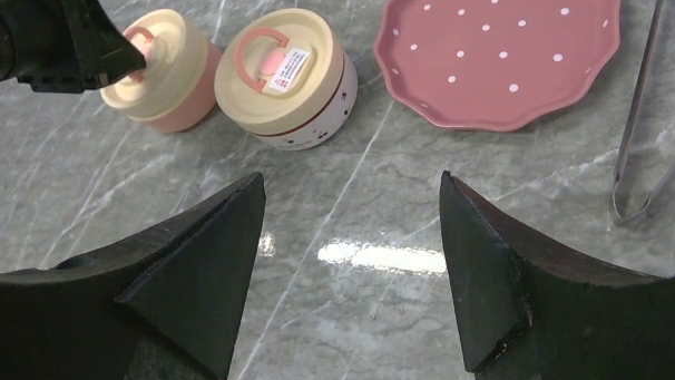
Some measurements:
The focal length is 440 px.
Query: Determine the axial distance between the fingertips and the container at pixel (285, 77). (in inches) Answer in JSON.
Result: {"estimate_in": 7.1}
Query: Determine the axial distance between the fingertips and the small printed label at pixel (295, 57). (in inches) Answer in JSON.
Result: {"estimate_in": 7.8}
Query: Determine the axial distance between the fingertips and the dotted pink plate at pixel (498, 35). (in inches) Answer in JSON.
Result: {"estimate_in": 8.5}
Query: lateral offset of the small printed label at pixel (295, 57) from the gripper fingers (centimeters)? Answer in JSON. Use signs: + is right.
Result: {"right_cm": -5.4}
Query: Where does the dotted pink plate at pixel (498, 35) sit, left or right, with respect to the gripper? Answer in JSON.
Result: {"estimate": "right"}
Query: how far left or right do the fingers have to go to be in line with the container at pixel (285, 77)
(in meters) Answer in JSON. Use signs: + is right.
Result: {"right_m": -0.061}
